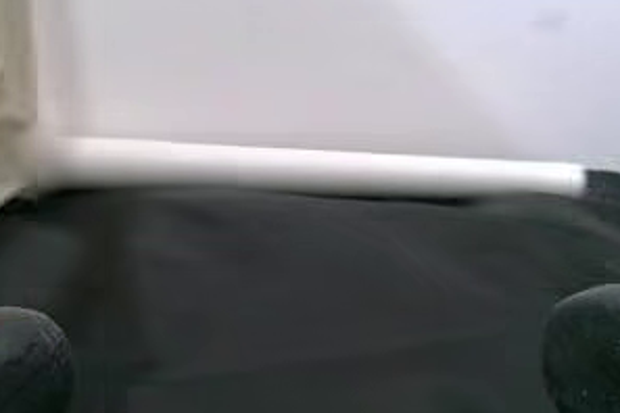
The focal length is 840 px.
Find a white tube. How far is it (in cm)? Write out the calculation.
Location: (78, 161)
Endpoints: (42, 161), (585, 176)
Apparent size = √((585 - 42)² + (176 - 161)²) = 543 px
Real size ≈ 35.8 cm
Depth = focal length × real size / apparent size = 840 × 35.8 / 543 = 55.4 cm
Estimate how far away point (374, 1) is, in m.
0.564
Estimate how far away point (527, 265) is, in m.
0.413
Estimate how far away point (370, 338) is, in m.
0.337
